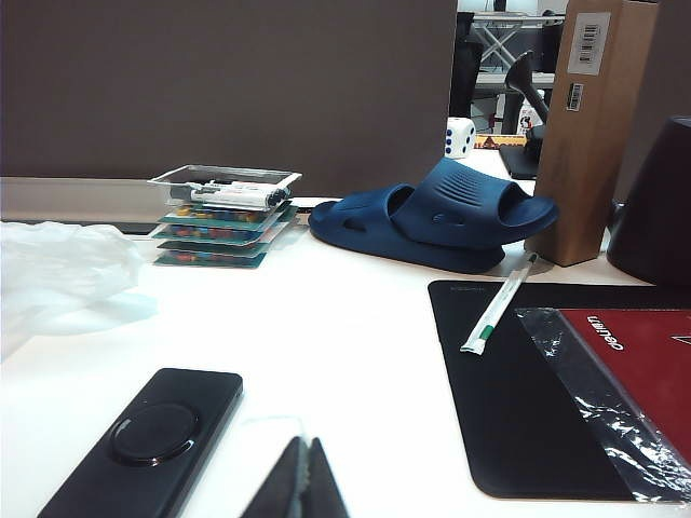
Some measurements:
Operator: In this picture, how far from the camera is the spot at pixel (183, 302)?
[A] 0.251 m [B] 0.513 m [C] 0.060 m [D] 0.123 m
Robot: B
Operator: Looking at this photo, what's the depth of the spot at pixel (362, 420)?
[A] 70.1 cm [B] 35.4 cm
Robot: B
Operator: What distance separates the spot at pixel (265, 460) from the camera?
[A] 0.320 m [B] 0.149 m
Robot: A
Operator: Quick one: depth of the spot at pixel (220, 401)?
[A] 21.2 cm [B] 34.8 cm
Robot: B
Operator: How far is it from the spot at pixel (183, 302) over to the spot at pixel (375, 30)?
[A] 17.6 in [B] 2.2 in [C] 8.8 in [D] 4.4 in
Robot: A
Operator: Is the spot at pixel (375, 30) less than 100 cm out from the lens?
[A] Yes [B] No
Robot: A
